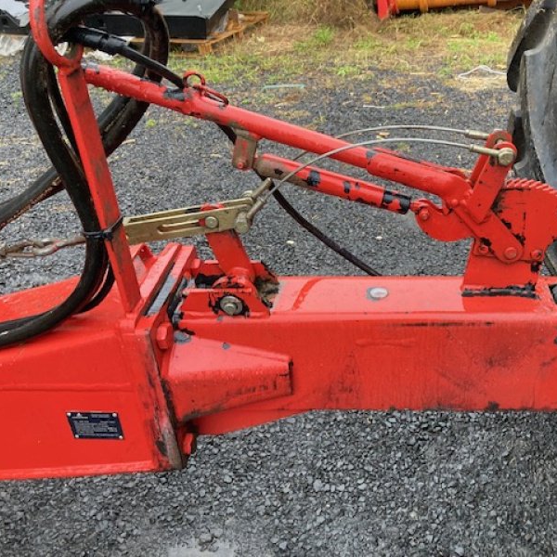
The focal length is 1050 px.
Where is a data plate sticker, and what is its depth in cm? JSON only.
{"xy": [95, 425], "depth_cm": 200.9}
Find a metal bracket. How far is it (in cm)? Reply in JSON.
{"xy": [188, 222], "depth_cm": 197.7}
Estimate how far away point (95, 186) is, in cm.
184.6
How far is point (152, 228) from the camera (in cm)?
199.1
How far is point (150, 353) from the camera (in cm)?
193.4
